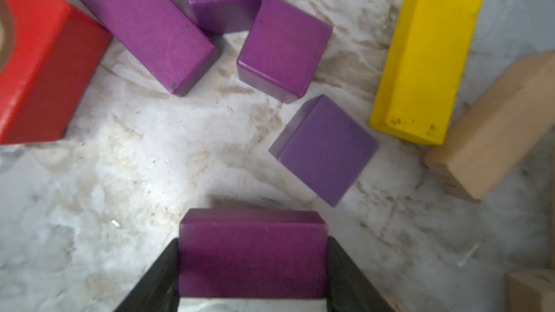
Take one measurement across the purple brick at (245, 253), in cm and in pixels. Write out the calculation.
Actual size ≈ 5.8 cm
Edges: (179, 252), (326, 255)
Size in the image = √((326 - 179)² + (255 - 252)²) = 147 px
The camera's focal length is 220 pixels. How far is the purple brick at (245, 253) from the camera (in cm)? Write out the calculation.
Distance from the camera = focal length × actual size / size in the image = 220 × 5.8 / 147 = 8.7 cm
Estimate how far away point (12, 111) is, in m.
0.08
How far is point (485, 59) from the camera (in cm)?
11.5
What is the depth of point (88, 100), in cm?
10.8
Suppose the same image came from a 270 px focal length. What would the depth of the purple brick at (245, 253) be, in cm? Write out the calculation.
Distance from the camera = focal length × actual size / size in the image = 270 × 5.8 / 147 = 10.7 cm
